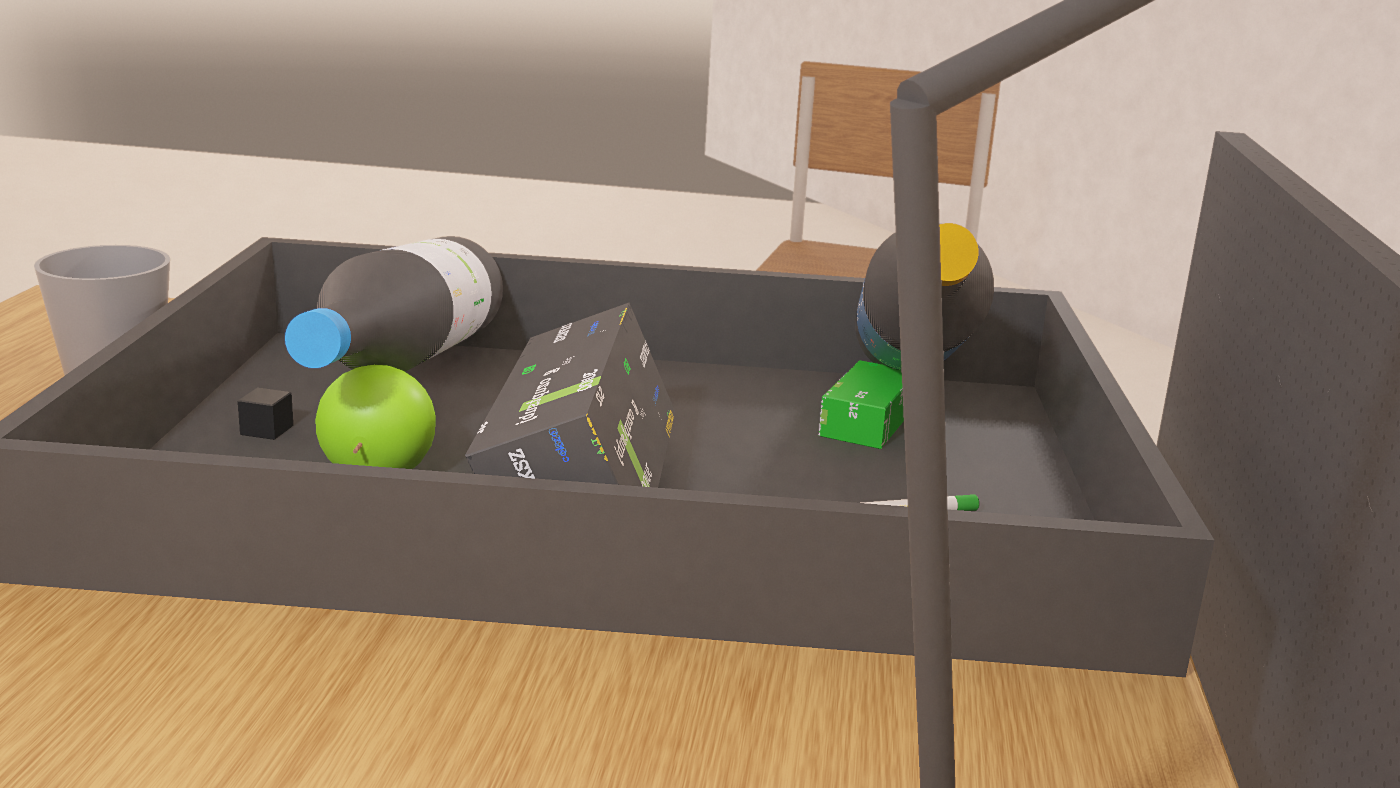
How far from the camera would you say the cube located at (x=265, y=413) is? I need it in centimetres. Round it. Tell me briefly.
Close to 86 cm.
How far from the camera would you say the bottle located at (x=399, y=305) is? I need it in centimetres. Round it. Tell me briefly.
Close to 81 cm.
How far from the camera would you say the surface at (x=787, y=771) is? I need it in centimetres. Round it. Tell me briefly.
Close to 59 cm.
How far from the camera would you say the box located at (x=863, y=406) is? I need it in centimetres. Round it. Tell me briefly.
Close to 90 cm.
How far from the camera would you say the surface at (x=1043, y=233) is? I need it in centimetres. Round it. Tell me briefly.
Close to 435 cm.
